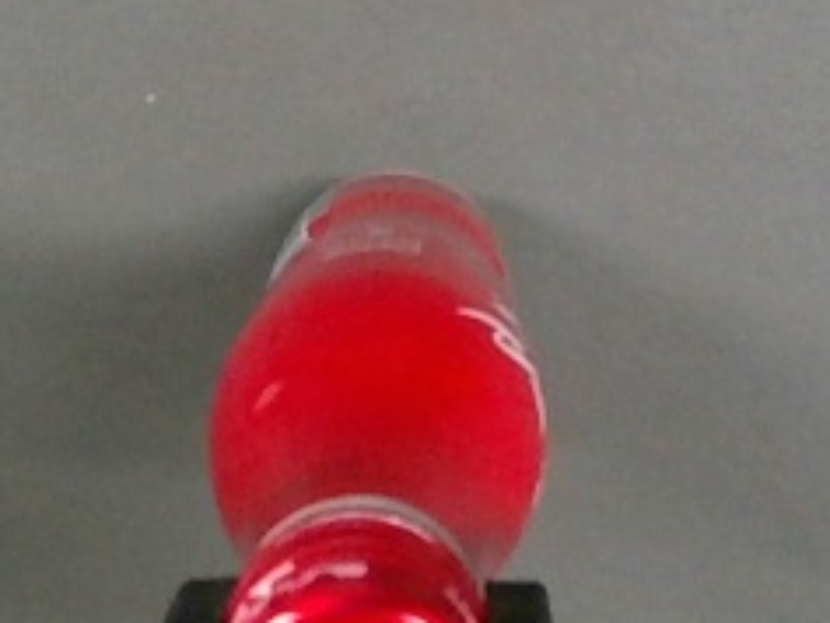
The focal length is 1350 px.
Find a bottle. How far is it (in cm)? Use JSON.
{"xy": [379, 418], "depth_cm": 16.8}
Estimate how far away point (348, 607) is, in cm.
12.3
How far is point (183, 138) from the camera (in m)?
0.34
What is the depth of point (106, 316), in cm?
34.4
